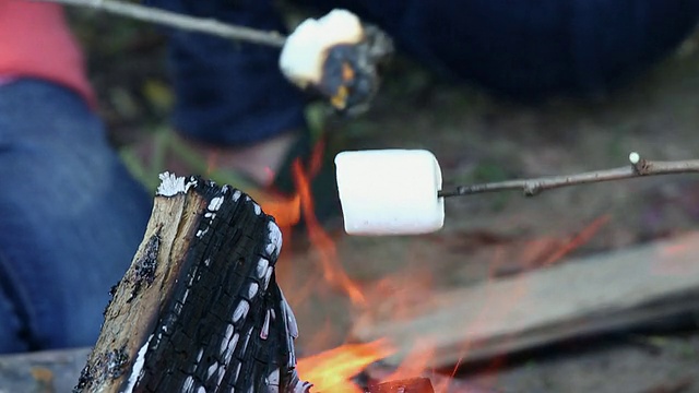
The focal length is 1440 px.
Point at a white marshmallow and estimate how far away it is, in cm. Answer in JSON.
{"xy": [390, 191], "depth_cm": 48.2}
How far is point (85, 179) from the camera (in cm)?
68.5
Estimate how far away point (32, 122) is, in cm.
69.1
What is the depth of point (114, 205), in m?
0.683
